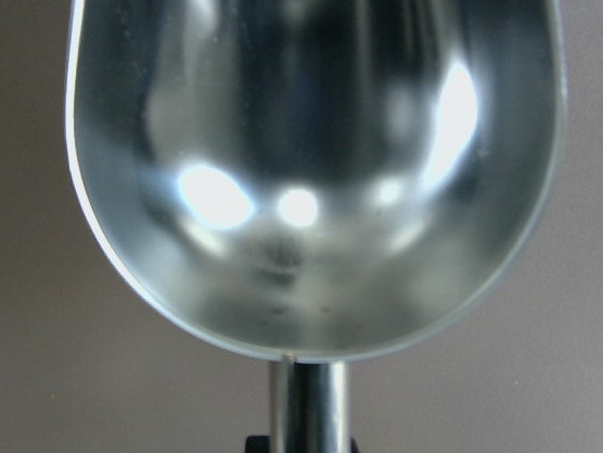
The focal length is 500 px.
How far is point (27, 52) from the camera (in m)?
0.167
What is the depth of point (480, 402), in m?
0.212
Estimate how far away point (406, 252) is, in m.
0.133
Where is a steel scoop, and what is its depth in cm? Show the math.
Pixel: (315, 118)
Endpoints: (77, 191), (546, 191)
Apparent span = 546 - 77 = 469 px
Real span ≈ 12.6 cm
Distance = focal length × real span / apparent span = 500 × 12.6 / 469 = 13.4 cm
